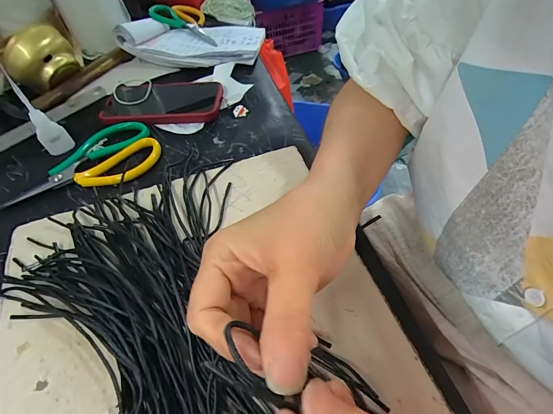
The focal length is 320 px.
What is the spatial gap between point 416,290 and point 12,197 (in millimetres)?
475

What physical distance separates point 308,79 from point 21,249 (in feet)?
6.31

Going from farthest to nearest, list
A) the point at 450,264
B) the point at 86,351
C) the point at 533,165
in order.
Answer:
the point at 450,264
the point at 86,351
the point at 533,165

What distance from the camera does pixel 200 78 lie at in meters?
0.51

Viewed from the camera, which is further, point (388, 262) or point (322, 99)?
point (322, 99)

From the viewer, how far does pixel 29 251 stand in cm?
29.5

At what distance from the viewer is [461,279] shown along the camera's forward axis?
0.26 meters

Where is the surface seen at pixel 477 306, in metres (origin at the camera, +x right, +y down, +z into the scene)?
(0.160, 0.079, 0.256)

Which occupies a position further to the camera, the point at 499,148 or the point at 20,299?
the point at 20,299

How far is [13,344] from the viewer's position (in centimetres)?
24.9

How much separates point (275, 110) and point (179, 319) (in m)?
0.31

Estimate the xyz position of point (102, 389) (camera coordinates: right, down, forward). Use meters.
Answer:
(-0.122, 0.128, 0.225)

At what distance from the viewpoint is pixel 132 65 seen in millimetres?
535

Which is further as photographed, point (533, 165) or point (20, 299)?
point (20, 299)

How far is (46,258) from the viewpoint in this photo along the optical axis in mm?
287

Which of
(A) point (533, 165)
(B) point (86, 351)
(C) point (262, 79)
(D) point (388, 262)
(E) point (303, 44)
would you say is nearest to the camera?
(A) point (533, 165)

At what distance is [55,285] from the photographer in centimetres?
26.9

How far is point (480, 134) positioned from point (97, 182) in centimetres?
38.6

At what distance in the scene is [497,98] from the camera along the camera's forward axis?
20.9cm

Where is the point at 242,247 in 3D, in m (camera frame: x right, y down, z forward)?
(-0.018, 0.021, 0.167)

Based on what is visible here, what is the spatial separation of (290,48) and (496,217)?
7.632 ft

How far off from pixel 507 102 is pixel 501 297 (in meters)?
0.14

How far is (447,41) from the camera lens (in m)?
0.23
